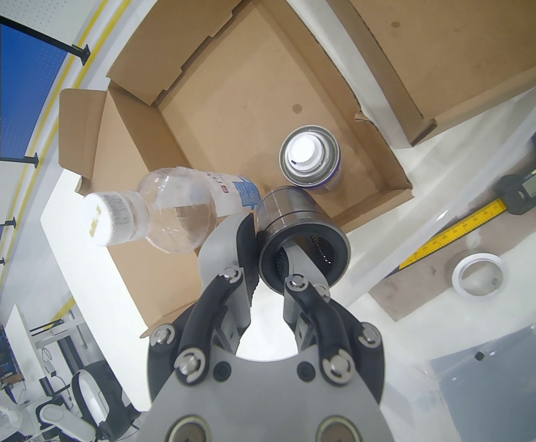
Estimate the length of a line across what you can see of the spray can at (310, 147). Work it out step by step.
True size: about 4.6 cm
Edges: (309, 189), (311, 125)
Size in pixels = sqrt((311 - 309)^2 + (189 - 125)^2) = 64 px
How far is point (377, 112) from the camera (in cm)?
20.0
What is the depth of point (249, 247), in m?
0.118
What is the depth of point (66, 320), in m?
2.170
